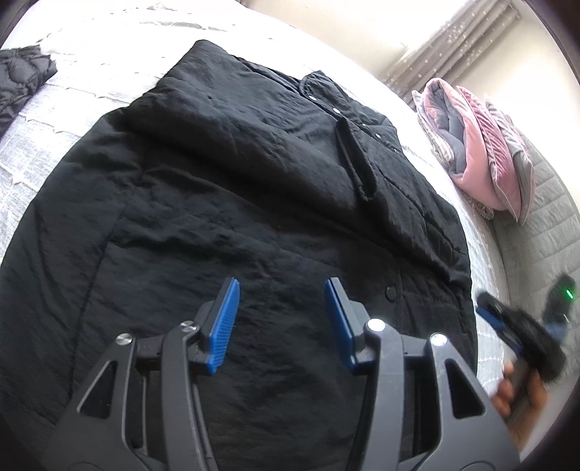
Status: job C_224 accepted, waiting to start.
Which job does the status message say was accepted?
C_224
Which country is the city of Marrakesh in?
Marrakesh is in Morocco.
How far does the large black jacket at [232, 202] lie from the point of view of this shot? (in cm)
~17 cm
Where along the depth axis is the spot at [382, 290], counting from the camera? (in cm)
~20 cm
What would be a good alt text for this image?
Blue-tipped gripper fingers reaching over dark clothing laid out on a bed.
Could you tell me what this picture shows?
A dark garment is spread out on a bed with a white cover, with black and blue gripper fingers in front of it and folded pink and grey bedding in the background.
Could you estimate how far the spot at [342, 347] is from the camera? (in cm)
~8 cm
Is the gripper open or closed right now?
It is open.
